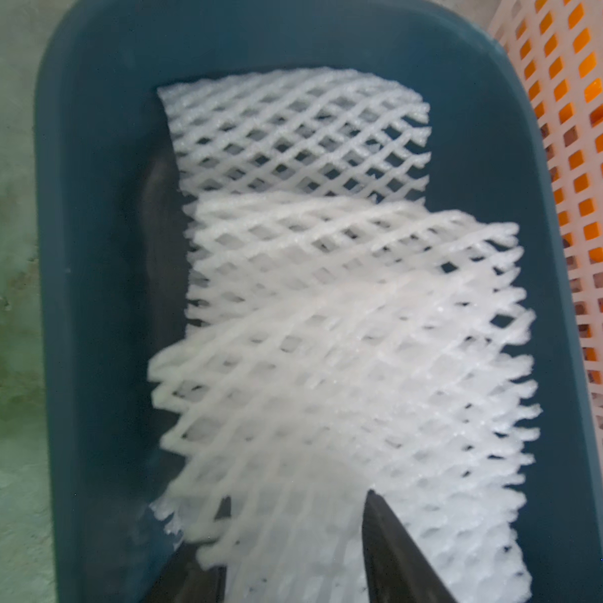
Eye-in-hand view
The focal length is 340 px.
The lateral shift required before the jaws line up with the blue bin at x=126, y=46 is 5 cm to the left.
For the fingertips to be even with the blue bin, the arm must advance 6 cm.
